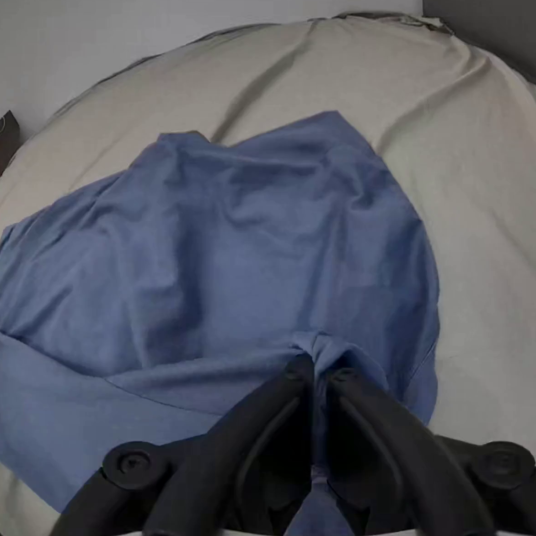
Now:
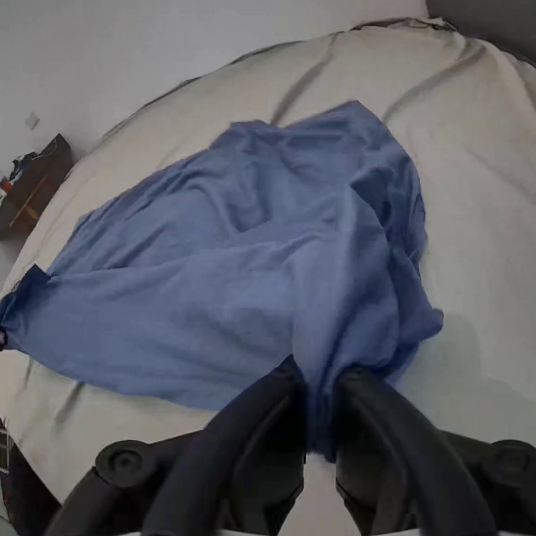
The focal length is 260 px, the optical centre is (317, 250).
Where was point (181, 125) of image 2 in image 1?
[117, 119]
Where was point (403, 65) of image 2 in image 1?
[397, 70]
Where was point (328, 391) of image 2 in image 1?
on the gripper
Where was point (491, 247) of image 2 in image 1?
[512, 403]
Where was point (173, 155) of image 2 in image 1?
[97, 166]
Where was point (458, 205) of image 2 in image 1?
[479, 333]
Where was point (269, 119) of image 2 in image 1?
[212, 130]
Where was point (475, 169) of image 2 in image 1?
[503, 264]
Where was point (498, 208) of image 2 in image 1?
[528, 336]
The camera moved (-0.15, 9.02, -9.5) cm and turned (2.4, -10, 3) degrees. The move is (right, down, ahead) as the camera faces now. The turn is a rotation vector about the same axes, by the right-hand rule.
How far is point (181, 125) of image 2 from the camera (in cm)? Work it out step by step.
Match in image 1: (117, 119)
Lens distortion: too large to triangulate
Estimated depth ≈ 56.4 cm
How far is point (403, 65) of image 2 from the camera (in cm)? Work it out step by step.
Match in image 1: (397, 70)
Lens distortion: too large to triangulate
Estimated depth ≈ 42.9 cm
